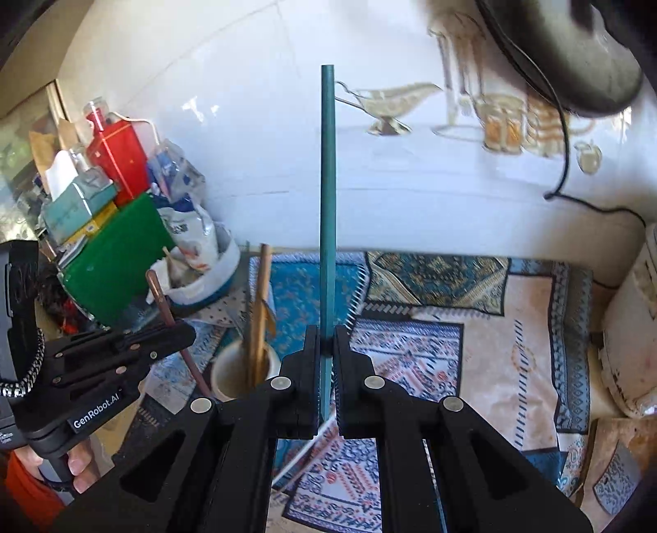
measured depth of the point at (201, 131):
36 centimeters
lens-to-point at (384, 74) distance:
22 centimeters
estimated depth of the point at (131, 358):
11 centimeters
